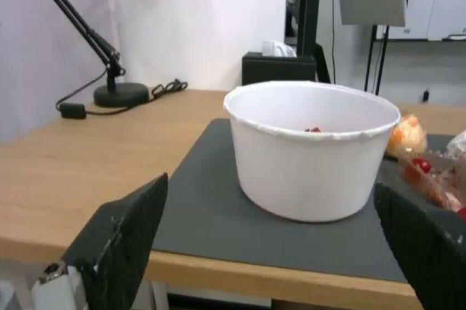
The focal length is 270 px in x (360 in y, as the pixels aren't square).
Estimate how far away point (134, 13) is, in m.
0.844
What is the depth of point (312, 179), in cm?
30.2
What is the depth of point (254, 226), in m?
0.332
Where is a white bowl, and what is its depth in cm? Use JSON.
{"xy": [307, 177], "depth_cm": 30.1}
